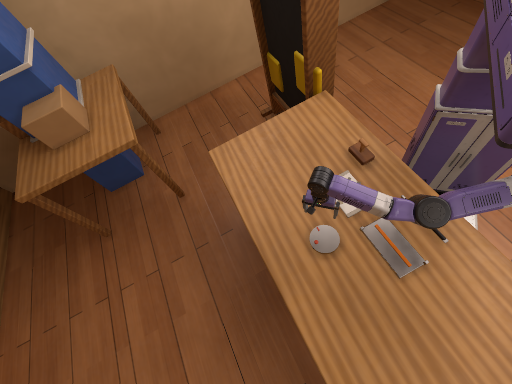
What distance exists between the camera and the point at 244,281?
78.20 inches

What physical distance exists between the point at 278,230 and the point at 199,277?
108.8 cm

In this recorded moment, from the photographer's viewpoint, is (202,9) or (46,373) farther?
(202,9)

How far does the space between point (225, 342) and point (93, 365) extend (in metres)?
1.045

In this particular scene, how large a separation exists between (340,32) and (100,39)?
273.7 cm

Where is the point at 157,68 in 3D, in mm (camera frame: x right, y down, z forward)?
(-1059, -1328, 2731)

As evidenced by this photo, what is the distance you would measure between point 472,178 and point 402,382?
1.305m

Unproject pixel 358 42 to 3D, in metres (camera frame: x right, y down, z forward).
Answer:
(1.239, -1.808, 3.071)

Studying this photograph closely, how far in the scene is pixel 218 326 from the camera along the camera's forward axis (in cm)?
186.9

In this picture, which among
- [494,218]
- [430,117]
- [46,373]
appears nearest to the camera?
[430,117]

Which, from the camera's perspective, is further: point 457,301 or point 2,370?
point 2,370

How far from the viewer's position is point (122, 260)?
2304 millimetres

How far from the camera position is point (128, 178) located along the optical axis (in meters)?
2.690

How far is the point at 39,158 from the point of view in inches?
73.96

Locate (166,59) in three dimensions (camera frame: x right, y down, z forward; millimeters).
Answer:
(-952, -1410, 2703)

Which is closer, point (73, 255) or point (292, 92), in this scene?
point (292, 92)

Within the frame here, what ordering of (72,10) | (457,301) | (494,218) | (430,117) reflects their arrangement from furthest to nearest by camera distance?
(72,10) → (494,218) → (430,117) → (457,301)

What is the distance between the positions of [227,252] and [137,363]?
3.332ft

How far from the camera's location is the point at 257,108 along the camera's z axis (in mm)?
2886

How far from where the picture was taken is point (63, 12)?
2087 mm

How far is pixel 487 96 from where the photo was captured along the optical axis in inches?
44.63

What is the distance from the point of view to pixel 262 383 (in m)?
1.649

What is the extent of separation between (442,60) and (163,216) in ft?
10.730
